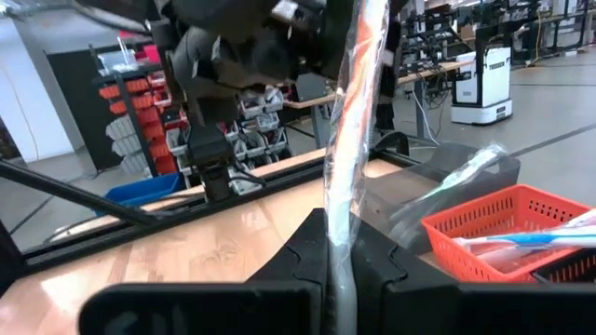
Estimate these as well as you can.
the pinkish-orange toothbrush at 349,111 depth (from camera): 0.1 m
the pinkish-orange toothbrush at 349,111 distance from the spot at pixel 526,103: 4.6 m
camera depth of the spot at pixel 237,249: 0.5 m
depth of the spot at pixel 535,134: 2.8 m
estimated depth of the spot at pixel 6,31: 3.7 m
distance between the spot at pixel 291,227 and the spot at pixel 574,196: 2.1 m
the spot at pixel 32,17 depth (from camera): 3.7 m
the spot at pixel 291,227 camera range: 0.5 m
